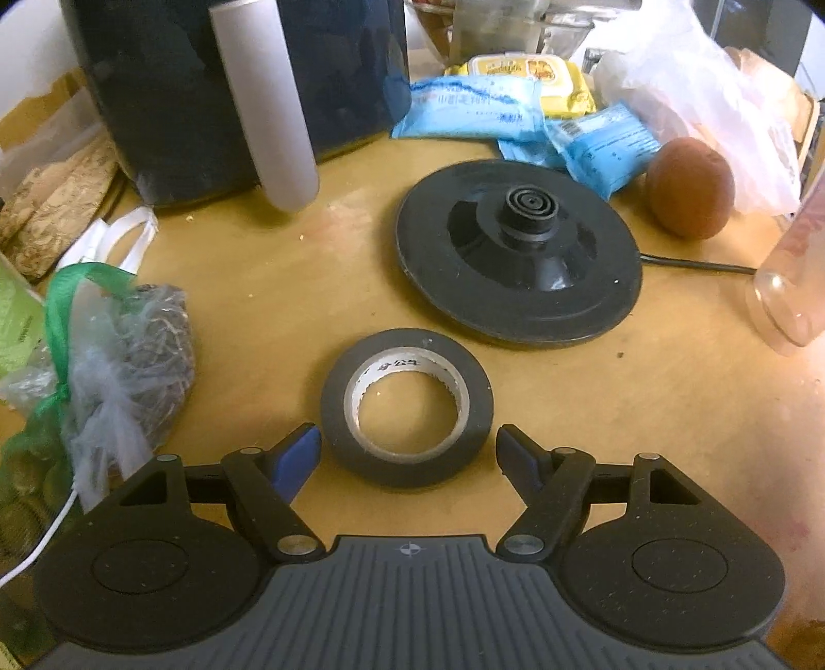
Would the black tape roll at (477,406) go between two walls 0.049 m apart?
No.

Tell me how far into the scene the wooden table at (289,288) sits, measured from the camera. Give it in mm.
Approximately 213 mm.

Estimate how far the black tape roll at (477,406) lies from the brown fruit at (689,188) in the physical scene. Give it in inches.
Approximately 7.7 in.

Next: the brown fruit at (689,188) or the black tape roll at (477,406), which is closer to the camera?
The black tape roll.

